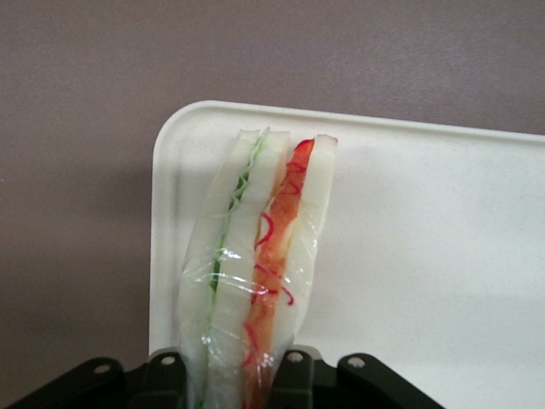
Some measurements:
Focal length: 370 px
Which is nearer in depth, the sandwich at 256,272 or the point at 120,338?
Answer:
The nearer one is the sandwich at 256,272.
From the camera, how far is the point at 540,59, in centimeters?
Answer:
19.3 cm, roughly.
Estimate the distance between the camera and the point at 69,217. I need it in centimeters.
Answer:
24.2 cm or so.
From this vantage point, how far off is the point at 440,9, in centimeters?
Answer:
Looks like 19.5 cm.
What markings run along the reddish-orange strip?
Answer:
Thin, squiggly red or pink lines run along it.
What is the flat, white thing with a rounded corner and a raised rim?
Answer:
A white tray
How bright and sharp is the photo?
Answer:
The photo is rather dim and slightly soft and grainy, but the main things are clear enough to make out.
